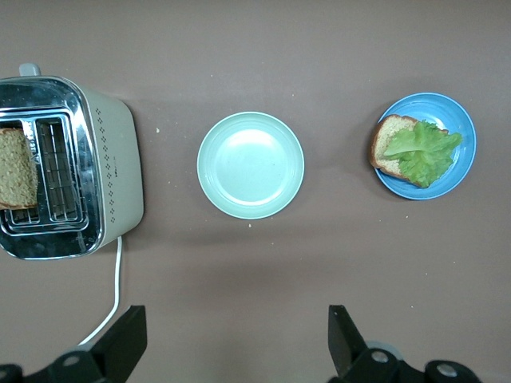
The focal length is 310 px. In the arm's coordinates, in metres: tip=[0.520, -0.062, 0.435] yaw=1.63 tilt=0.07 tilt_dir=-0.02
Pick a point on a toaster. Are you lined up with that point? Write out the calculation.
Toaster: at (78, 129)
Where the gripper would land: (253, 192)
Offset right in the picture ≈ -0.227 m
Offset up in the picture ≈ 0.113 m
Picture right, in the arm's axes = (cos(yaw), sin(yaw)) = (cos(1.63), sin(1.63)) = (-0.059, 0.998)
Picture up, in the arm's axes = (-sin(yaw), cos(yaw)) = (-0.998, -0.059)
Move = offset right · picture right + offset up · picture up = -0.227 · (-0.059, 0.998) + 0.113 · (-0.998, -0.059) = (-0.099, -0.233) m
Target = tip + move = (0.520, -0.062) + (-0.099, -0.233) = (0.421, -0.295) m
Length of the move = √((-0.099)² + (-0.233)²) = 0.253 m
Lined up (within 0.02 m)? 0.253 ≥ 0.02, so no
